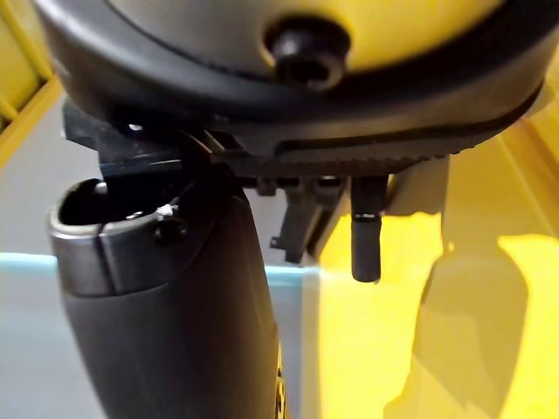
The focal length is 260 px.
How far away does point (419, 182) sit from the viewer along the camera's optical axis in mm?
114

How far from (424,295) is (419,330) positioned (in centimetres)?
1.3

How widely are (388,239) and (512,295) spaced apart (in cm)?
4.9

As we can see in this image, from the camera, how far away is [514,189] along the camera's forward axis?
0.112m

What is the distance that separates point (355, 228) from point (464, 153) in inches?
2.98

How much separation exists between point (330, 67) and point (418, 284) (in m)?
0.101

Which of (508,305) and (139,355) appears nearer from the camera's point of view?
(139,355)

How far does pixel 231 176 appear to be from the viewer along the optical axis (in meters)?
0.065

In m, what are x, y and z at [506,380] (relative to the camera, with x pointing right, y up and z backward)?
(0.060, -0.045, -0.071)

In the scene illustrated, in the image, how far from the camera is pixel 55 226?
0.050 meters

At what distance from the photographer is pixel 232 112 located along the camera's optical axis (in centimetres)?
4.8

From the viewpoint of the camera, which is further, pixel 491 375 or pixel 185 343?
pixel 491 375

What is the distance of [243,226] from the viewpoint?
0.216 feet

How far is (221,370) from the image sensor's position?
57 millimetres

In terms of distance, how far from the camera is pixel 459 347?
0.279 ft

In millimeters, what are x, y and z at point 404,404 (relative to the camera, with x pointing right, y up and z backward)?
(45, -71, -99)

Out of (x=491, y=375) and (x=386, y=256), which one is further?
(x=386, y=256)

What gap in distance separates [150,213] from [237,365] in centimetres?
3.9

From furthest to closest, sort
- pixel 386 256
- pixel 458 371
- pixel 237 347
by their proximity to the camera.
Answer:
pixel 386 256, pixel 458 371, pixel 237 347

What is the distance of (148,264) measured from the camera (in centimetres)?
5.0

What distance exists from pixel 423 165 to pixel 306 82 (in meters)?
0.091

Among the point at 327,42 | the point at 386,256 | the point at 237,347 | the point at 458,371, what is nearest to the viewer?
the point at 327,42

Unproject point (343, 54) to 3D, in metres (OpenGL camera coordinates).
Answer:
(0.009, 0.024, -0.040)
